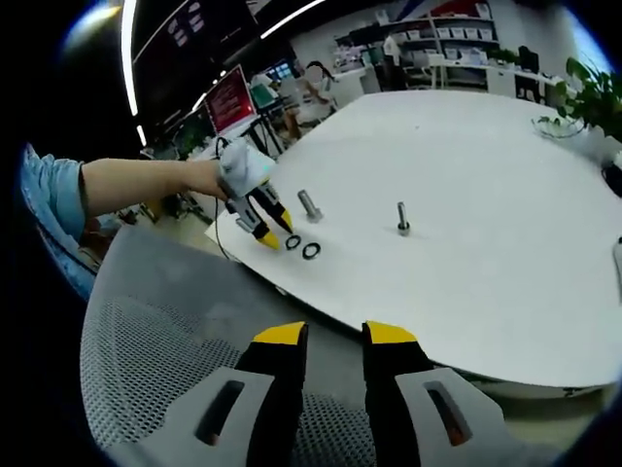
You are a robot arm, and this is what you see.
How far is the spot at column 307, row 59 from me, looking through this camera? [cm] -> 376.1 cm
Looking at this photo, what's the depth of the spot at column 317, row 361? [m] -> 0.227 m
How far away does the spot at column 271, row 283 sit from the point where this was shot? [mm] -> 368 mm
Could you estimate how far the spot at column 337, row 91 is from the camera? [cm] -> 305.2 cm
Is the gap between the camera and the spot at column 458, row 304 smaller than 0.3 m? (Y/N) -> Y
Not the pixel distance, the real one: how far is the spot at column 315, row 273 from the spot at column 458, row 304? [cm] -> 22.2 cm
